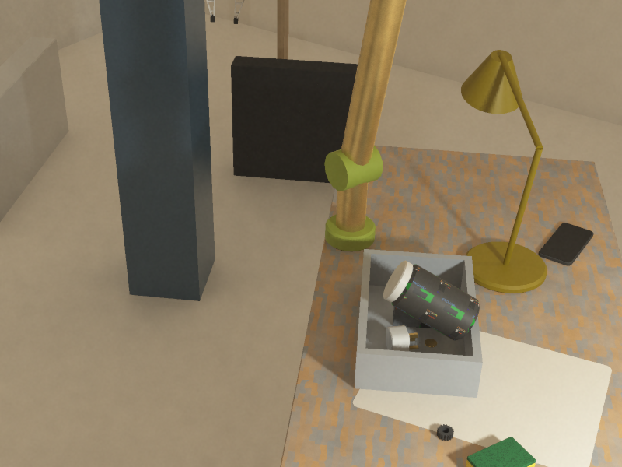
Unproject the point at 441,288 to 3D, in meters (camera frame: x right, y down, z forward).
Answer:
(0.213, 0.090, 1.521)

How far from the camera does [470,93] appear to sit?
178.7 cm

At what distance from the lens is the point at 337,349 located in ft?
5.270

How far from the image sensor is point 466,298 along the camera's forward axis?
153.3 centimetres

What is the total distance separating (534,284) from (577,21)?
286.2cm

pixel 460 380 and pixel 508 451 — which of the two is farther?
pixel 460 380

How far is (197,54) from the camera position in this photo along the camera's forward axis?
2815 millimetres

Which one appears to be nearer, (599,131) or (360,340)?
(360,340)

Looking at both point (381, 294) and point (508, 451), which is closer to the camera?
point (508, 451)

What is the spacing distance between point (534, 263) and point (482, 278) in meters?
0.122

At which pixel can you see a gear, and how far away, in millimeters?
(445, 432), 1445 millimeters

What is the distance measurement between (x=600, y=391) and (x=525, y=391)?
0.410ft

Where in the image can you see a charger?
(400, 338)

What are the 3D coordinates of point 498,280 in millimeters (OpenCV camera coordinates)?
(355, 89, 1758)

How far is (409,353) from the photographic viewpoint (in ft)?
4.875

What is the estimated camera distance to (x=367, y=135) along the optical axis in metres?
1.725

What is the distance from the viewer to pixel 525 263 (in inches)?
71.19

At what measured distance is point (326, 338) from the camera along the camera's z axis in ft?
5.348

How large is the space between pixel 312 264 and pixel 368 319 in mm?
1705
